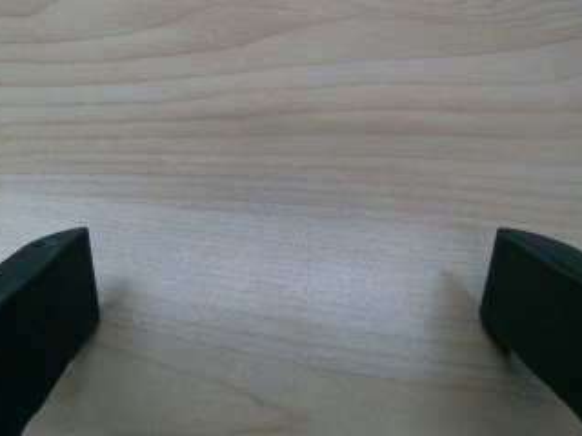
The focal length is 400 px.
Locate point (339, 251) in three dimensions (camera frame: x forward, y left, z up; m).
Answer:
(0.105, -0.012, -0.009)

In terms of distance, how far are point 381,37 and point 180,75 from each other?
72 mm

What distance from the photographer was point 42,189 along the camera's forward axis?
106 mm

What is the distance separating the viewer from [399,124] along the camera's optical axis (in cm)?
12.6

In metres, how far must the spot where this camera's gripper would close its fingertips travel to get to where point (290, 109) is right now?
0.045

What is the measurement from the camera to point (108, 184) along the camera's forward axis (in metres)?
0.108

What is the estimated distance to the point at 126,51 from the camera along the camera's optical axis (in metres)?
0.132

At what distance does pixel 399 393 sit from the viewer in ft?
0.297

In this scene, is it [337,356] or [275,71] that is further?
[275,71]

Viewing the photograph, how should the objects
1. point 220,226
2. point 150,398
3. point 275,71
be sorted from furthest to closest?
point 275,71
point 220,226
point 150,398

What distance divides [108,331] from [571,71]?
0.167 metres

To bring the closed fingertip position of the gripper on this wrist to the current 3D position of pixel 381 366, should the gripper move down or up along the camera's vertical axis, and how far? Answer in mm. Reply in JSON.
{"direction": "down", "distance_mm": 26}

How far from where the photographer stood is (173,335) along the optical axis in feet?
0.300

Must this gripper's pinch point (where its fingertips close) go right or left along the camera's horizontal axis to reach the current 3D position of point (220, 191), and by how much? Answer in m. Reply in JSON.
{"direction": "left", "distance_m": 0.018}

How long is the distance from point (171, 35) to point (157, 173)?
0.059m

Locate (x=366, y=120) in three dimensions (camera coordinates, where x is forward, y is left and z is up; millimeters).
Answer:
(126, -23, 30)

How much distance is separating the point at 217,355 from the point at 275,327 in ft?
0.049

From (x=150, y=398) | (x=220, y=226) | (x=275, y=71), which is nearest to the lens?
(x=150, y=398)

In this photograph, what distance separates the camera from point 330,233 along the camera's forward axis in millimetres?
107

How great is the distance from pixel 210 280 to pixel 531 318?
0.068 meters

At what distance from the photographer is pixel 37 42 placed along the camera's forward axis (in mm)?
131

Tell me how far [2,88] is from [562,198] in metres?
0.175

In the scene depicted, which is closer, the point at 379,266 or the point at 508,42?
the point at 379,266

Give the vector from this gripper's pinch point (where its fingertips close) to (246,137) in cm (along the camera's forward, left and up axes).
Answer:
(0.7, 1.2, 3.3)

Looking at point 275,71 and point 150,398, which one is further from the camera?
point 275,71

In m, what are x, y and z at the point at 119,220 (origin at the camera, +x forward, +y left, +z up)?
(0.103, 0.047, -0.001)

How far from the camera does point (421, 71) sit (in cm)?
13.7
